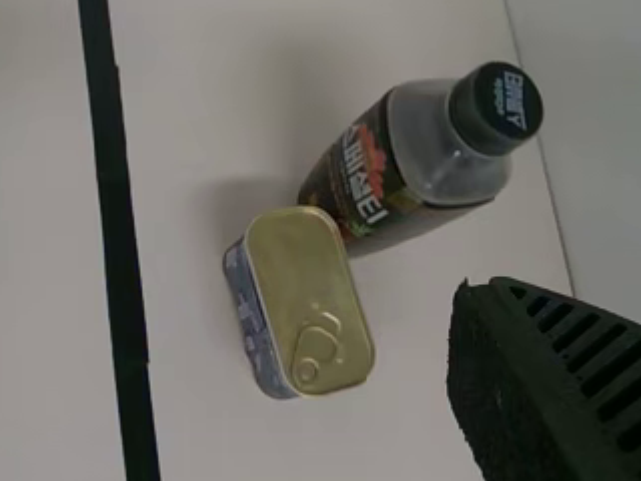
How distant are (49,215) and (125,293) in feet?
0.195

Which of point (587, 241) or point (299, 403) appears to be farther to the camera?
point (587, 241)

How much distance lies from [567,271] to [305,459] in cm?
24.1

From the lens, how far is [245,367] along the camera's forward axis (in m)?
0.442

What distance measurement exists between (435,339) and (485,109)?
0.634 ft

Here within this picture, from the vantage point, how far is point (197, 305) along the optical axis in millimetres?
440

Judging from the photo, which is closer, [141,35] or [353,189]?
[353,189]

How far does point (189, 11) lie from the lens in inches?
19.40

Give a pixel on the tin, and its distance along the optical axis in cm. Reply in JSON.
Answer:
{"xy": [309, 297], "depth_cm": 42.0}

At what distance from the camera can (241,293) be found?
434mm

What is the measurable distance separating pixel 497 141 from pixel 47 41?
0.263 m

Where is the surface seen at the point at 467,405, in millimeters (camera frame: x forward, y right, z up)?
(112, 20, -23)

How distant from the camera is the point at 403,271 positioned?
1.662 feet

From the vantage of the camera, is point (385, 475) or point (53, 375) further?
point (385, 475)

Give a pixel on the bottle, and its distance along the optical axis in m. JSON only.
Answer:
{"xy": [409, 173], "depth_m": 0.379}

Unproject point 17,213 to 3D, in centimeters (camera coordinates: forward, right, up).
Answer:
(41.1, -16.4, 1.5)

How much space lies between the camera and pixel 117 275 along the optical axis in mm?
425

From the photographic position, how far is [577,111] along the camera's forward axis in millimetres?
561

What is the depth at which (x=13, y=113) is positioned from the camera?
42.5cm
